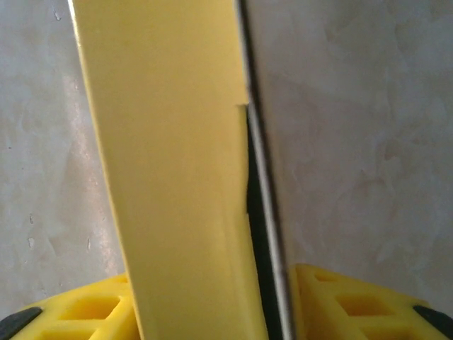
In gripper coordinates, the vertical delta from the gripper's pointing axis to the close-up paper box located at 177,177 is five centimetres up.
From the viewpoint of this photo, the close-up paper box located at 177,177 is five centimetres away.
The side-to-side move that centers the gripper on the close-up paper box located at 177,177 is one centimetre left.
